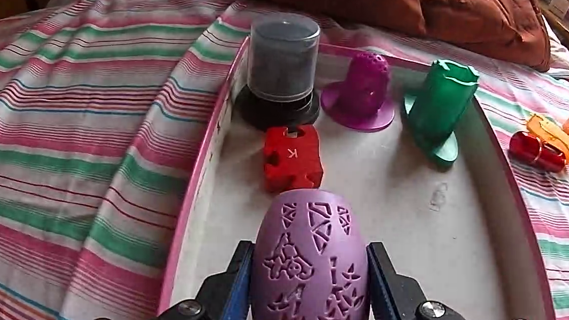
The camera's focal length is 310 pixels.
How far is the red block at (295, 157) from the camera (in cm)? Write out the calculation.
True span ≈ 3.3 cm
Opposite edges: (261, 162), (319, 154)
Apparent span = sqrt((319 - 261)^2 + (162 - 154)^2) = 59 px
Distance from the camera = focal length * true span / apparent span = 310 * 3.3 / 59 = 17.3 cm
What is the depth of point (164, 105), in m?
0.201
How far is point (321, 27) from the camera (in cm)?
32.0
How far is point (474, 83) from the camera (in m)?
0.182
